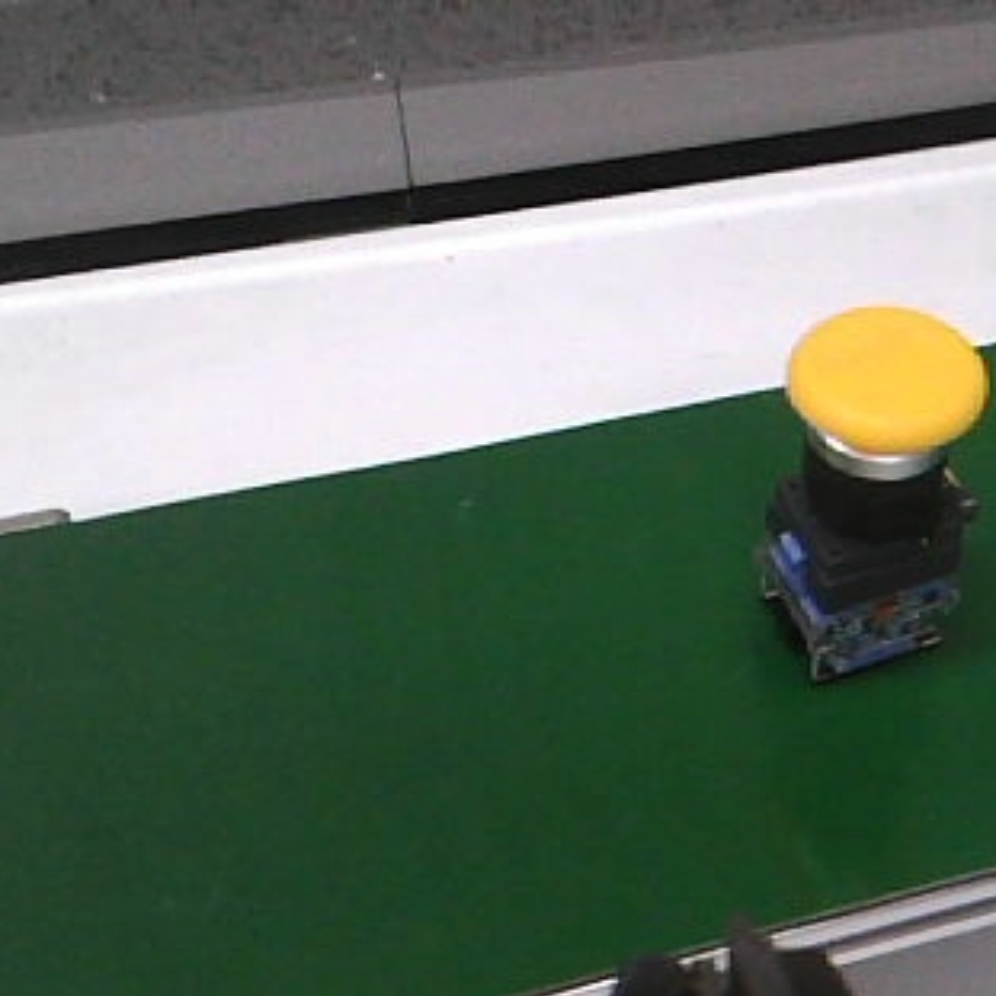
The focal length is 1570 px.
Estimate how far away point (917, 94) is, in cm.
57.6
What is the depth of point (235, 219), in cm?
53.9
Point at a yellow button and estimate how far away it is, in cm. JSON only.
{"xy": [888, 382], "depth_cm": 28.6}
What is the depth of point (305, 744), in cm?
33.2
